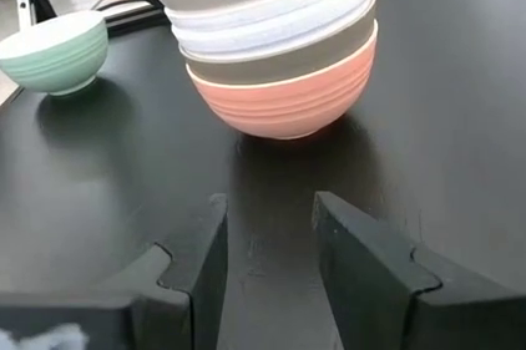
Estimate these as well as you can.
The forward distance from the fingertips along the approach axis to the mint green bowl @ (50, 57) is 0.377 m.
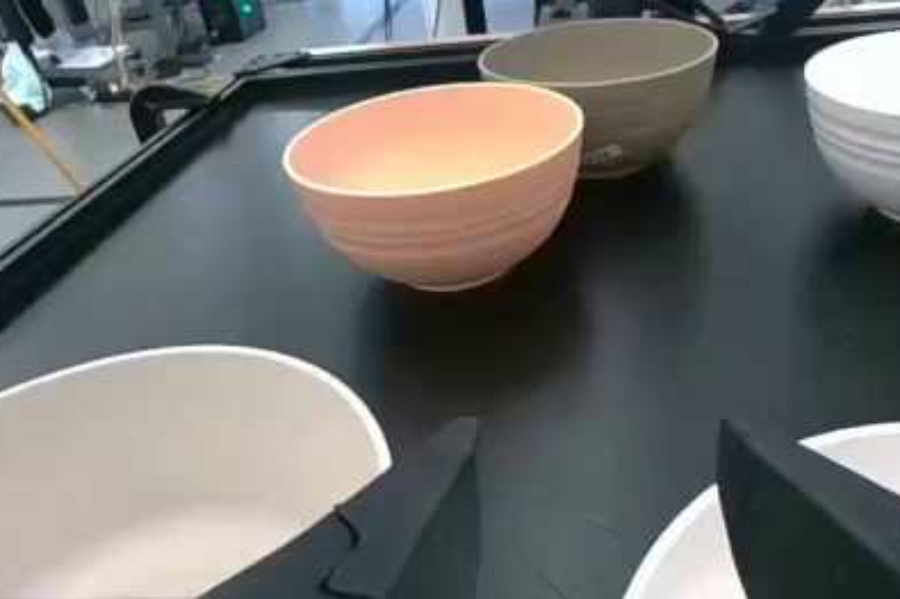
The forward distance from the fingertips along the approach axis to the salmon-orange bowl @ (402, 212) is 0.216 m.
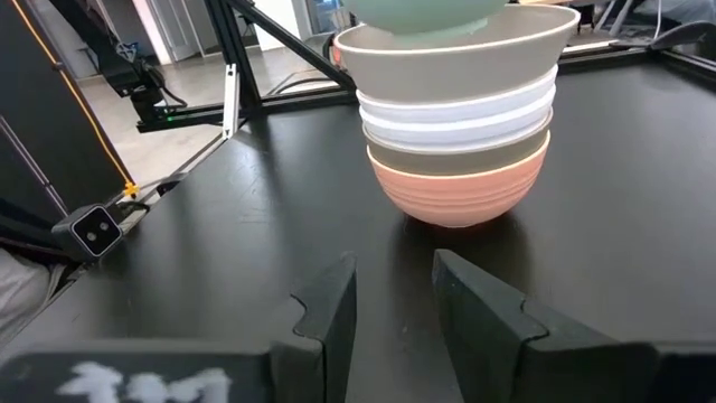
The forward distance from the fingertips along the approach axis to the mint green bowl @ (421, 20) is 0.158 m.
